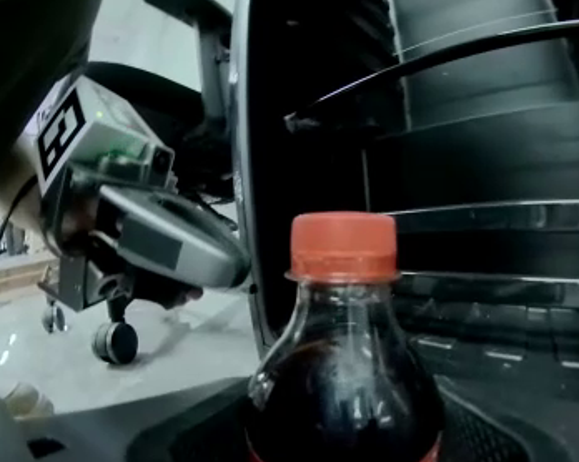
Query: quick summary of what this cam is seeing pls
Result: A clear bottle of dark liquid with a red cap stands in front of a black slatted structure, with a metallic device carrying a black-and-white marker and some caster wheels on a pale floor at left.
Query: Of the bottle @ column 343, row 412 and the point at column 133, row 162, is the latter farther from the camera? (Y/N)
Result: Y
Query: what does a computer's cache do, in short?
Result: A cache keeps recently or frequently used data in fast storage so it can be reached more quickly.
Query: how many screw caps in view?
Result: There is one screw cap in view.
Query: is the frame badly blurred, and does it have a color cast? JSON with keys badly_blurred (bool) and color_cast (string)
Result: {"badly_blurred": false, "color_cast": "slightly cool green"}
